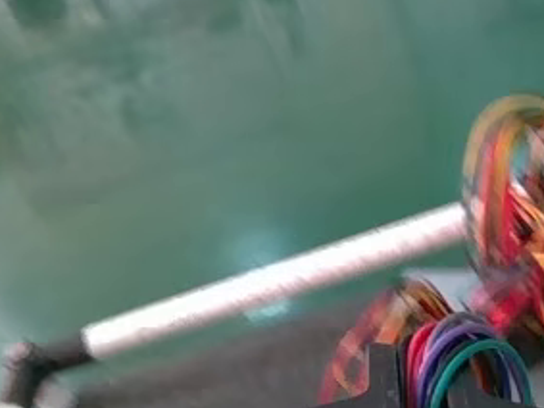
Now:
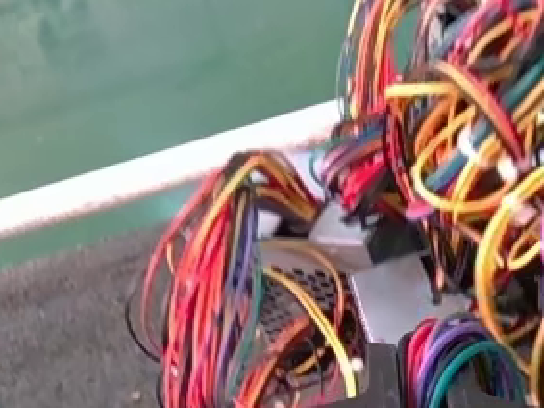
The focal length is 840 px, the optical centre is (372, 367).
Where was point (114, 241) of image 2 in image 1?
[253, 336]
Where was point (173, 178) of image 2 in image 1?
[305, 279]
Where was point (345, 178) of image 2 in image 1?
[491, 309]
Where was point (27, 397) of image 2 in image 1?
out of view
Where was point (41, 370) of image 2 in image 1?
out of view
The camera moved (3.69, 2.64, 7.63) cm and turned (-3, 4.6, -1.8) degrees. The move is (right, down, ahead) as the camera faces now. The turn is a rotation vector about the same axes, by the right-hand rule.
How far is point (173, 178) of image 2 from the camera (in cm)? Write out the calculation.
In image 1: (305, 279)
Lens distortion: small
Without the rotation = (305, 279) rotated by (3, -4.6, 1.8) degrees = (239, 230)
Disparity in x = 239 − 173 = 66 px
Pixels from centre = 239 − 372 = -133 px
Depth = (focal length × move right − pixels from centre × move ahead) / disparity = (840 × 3.69 − (-133) × 7.63) / 66 = (3099.6 − (-1014.79)) / 66 = 4114.39 / 66 = 62.3 cm
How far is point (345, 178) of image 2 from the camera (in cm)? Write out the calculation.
In image 1: (491, 309)
Lens distortion: small
Without the rotation = (491, 309) rotated by (3, -4.6, 1.8) degrees = (426, 268)
Disparity in y = 268 − 178 = 90 px
Pixels from centre = 268 − 367 = -99 px
Depth = (focal length × move down − pixels from centre × move ahead) / disparity = (840 × 2.64 − (-99) × 7.63) / 90 = (2217.6 − (-755.37)) / 90 = 2972.97 / 90 = 33.0 cm
